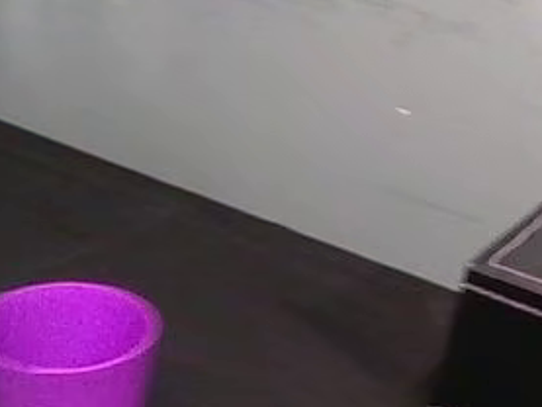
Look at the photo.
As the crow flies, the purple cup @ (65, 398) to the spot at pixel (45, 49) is 90.0 centimetres.
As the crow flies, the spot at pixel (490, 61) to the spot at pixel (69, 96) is 59.7 centimetres.
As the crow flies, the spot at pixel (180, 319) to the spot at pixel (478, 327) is 18.5 centimetres.
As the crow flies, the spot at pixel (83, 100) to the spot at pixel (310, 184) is 36.2 centimetres.
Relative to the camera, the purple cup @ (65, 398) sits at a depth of 27.5 centimetres.
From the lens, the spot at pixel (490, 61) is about 73.8 centimetres away.
